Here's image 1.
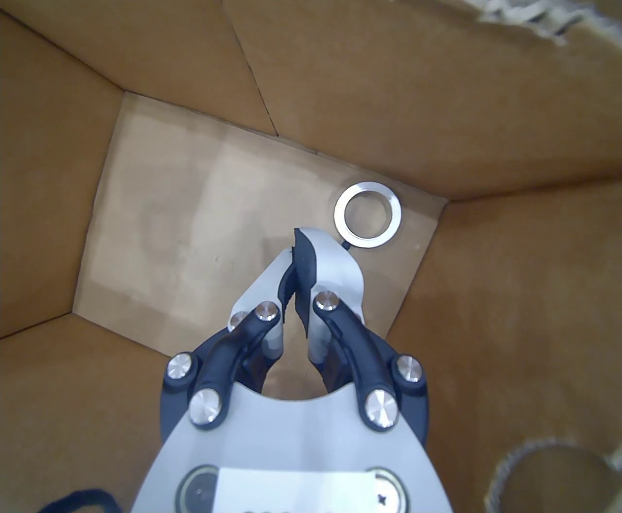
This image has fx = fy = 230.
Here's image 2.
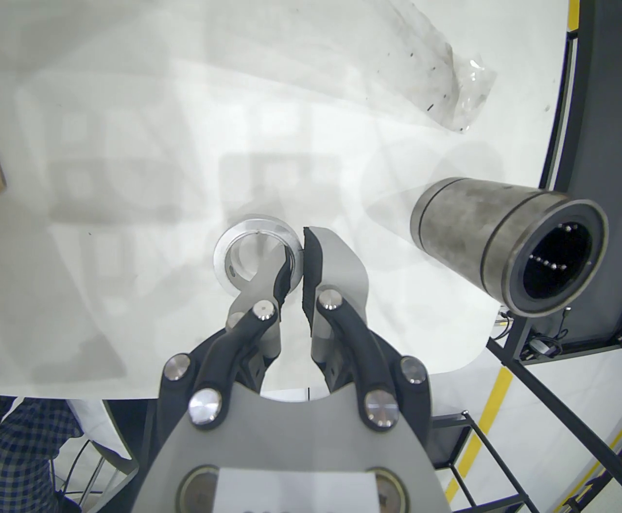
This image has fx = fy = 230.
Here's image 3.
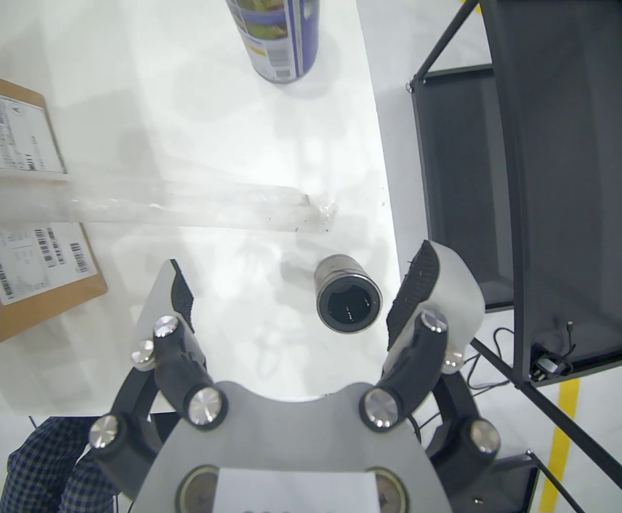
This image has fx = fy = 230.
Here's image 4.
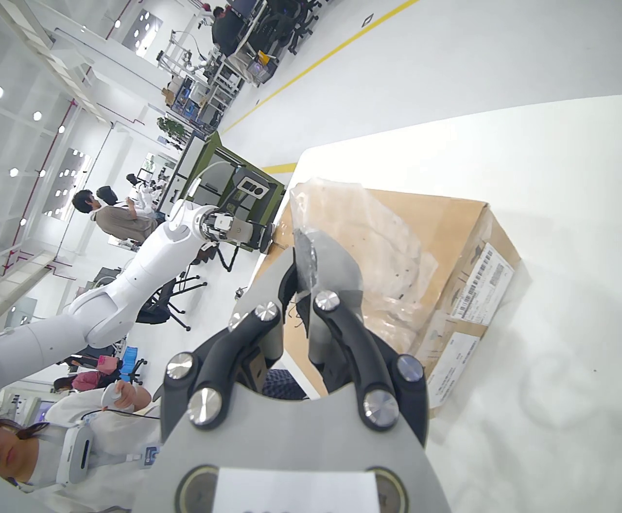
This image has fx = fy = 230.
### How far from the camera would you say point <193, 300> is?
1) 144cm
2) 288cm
2)

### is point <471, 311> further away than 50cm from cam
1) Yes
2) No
2)

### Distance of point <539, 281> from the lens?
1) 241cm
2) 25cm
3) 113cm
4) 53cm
2)

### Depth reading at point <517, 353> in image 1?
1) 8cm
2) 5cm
1)

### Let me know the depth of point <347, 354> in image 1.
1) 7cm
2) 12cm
1)

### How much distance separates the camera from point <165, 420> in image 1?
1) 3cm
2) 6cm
2)

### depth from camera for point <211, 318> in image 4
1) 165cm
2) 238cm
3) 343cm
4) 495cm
2)

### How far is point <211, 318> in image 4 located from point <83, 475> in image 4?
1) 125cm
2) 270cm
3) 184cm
3)

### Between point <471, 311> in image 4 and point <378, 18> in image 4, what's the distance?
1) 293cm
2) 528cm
1)

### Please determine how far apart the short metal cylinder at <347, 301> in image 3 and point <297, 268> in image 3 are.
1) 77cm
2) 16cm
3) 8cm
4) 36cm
3)

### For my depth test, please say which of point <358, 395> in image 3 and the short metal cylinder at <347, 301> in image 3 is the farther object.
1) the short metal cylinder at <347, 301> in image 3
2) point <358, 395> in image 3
1)

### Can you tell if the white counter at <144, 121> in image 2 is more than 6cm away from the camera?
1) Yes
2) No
1)

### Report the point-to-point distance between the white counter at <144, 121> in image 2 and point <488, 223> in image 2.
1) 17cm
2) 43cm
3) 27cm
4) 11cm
1)

